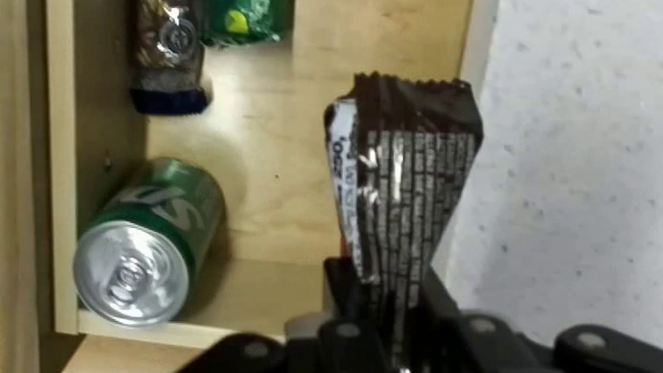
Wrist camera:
- Quick one: depth of the green Sprite can at 147,246? Answer in centimeters.
- 28.0 centimetres
- Less than 6 centimetres from the camera: is that where the spot at pixel 538,357 is? Answer yes or no.
- no
- what depth is the dark blue wrapped bar at 169,24 at
Answer in centimeters.
- 33.5 centimetres
- How far back from the lens is the pulled-out wooden drawer at 255,139? Answer in centimeters.
- 37.5 centimetres
- What's the depth to the spot at pixel 424,246? Answer in centimeters.
- 14.6 centimetres
- Estimate the camera's range to the spot at pixel 553,59. Answer in centimeters.
- 21.3 centimetres
- Is the spot at pixel 487,148 at less than 40 centimetres from the camera? Answer yes or no.
- yes
- Depth estimate for the spot at pixel 101,181, please. Answer in centimeters.
- 32.1 centimetres
